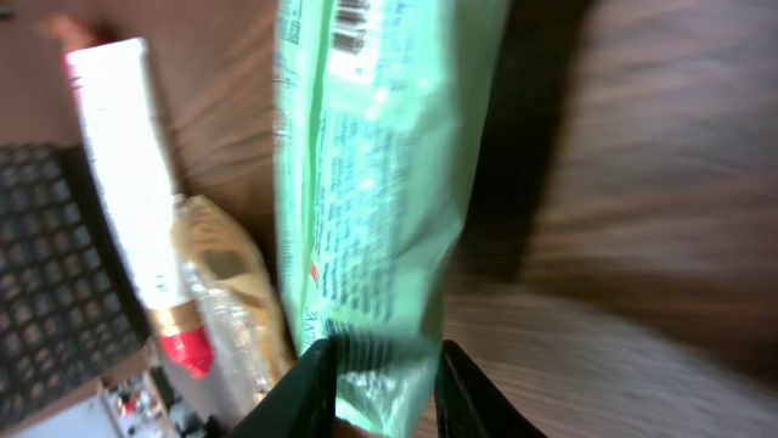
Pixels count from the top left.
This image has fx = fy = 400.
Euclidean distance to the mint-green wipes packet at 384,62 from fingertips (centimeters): 6.7
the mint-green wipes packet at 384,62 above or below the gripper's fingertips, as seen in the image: above
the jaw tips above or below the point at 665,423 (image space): above
